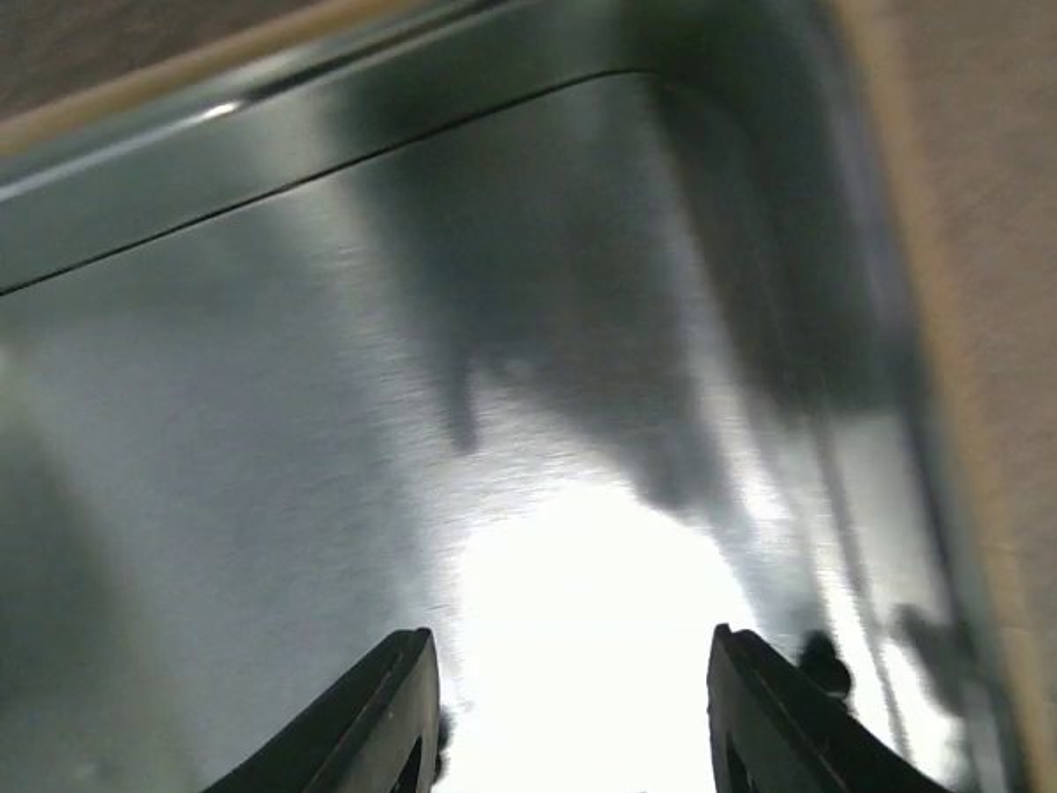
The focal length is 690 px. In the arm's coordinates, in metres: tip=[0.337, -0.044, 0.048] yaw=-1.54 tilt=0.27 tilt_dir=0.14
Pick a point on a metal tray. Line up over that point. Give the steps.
Metal tray: at (487, 325)
Spot straight below the gripper: (576, 577)
Gap right in the image: about -0.016 m
Gap up in the image: about 0.047 m
Image right, in the arm's axes = (cos(yaw), sin(yaw)) = (cos(-1.54), sin(-1.54)) = (0.031, -1.000)
Image up, in the arm's axes = (-sin(yaw), cos(yaw)) = (1.000, 0.031)
Move = gap right * image right + gap up * image up = -0.016 * (0.031, -1.000) + 0.047 * (1.000, 0.031) = (0.047, 0.017) m
Goal = tip + move = (0.337, -0.044) + (0.047, 0.017) = (0.384, -0.027) m
Length of the move = sqrt(0.047^2 + 0.017^2) = 0.050 m
Lined up before moving (within 0.02 m)? 0.050 >= 0.02, so no
